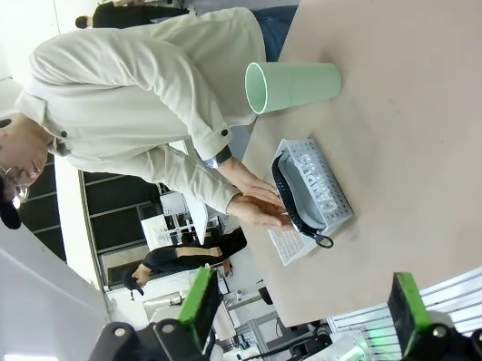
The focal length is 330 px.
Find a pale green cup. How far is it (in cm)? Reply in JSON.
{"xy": [276, 86], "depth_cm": 47.0}
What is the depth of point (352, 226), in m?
0.622
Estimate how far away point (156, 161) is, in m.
0.888
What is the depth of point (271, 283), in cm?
109.1
